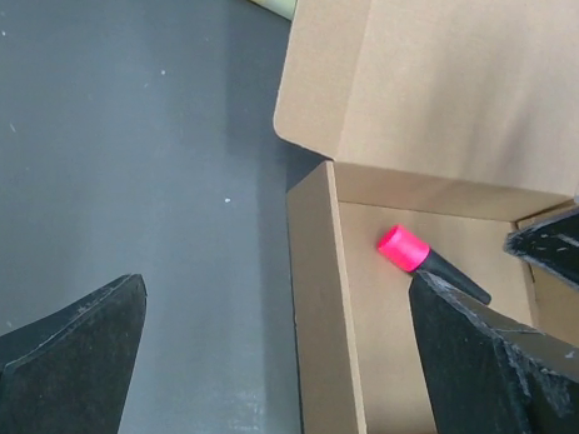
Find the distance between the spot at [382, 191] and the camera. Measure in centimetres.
38.0 centimetres
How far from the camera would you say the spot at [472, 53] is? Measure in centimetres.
34.0 centimetres
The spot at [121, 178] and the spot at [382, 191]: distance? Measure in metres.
0.192 metres
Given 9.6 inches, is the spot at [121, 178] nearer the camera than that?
no
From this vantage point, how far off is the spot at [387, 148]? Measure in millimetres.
336 millimetres
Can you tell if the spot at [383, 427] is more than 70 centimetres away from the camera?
no
